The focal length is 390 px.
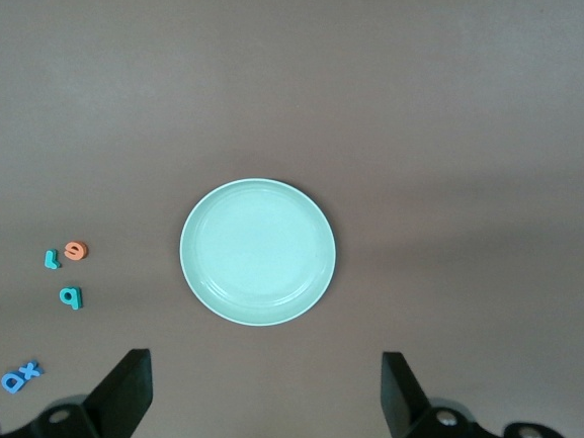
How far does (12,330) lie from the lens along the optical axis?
0.567 metres

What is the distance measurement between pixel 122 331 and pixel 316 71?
44.4cm

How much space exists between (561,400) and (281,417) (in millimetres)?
414

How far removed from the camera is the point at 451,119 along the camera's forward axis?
1.558 feet

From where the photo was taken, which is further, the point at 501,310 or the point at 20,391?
the point at 20,391

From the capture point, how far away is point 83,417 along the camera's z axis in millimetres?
110

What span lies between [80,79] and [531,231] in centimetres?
60.3

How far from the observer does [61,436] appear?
0.099 m

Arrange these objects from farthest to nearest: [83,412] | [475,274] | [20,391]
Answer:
1. [20,391]
2. [475,274]
3. [83,412]

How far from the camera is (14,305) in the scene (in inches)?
21.92

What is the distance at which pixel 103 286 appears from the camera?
54.6 centimetres

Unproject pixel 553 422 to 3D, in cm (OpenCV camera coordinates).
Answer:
(39.1, 30.5, 57.8)

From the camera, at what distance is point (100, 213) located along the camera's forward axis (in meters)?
0.519

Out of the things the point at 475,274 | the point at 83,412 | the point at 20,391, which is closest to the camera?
the point at 83,412

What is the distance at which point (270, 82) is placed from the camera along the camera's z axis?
0.471 meters

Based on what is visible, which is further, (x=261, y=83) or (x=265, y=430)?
(x=265, y=430)

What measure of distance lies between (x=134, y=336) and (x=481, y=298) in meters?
0.492

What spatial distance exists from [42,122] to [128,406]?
48.2 cm

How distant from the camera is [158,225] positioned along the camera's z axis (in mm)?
521

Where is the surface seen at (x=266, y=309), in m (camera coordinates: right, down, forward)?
(-0.034, 0.123, 0.536)

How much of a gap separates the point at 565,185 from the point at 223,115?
44.1cm

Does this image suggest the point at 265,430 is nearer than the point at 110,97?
No

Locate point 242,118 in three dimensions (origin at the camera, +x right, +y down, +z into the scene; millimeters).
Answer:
(-61, -123, 482)
